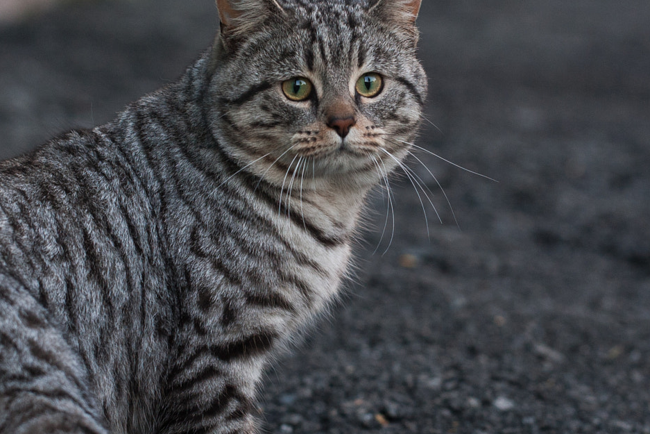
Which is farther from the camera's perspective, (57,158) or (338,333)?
(338,333)

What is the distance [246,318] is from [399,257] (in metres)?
1.97

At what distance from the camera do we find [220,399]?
2951 millimetres

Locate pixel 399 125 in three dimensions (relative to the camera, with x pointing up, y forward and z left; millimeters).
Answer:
(254, 3336, -207)

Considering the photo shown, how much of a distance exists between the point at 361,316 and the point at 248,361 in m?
1.33

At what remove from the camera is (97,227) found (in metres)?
2.96

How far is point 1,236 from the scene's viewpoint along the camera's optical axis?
2.74 m

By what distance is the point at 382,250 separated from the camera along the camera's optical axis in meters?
5.01

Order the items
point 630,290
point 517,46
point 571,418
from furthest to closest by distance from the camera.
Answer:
point 517,46 → point 630,290 → point 571,418

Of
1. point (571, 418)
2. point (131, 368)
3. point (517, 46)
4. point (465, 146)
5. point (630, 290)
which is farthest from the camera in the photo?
point (517, 46)

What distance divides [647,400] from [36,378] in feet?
6.88

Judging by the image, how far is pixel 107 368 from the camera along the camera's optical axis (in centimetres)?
286

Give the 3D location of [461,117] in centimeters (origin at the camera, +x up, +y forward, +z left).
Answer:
(56, 679, -77)

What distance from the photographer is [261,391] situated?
382 cm

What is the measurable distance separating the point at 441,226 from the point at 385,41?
2.11 meters

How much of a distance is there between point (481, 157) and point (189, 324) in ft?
11.1

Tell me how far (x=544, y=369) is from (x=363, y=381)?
23.8 inches

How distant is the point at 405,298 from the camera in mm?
4483

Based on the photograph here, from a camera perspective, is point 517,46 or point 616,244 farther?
point 517,46

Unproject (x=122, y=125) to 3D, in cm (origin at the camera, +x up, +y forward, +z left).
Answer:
(25, 330, 56)

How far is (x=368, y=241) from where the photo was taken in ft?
16.9

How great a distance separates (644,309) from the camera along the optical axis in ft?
15.1

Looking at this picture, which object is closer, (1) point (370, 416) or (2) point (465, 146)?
(1) point (370, 416)
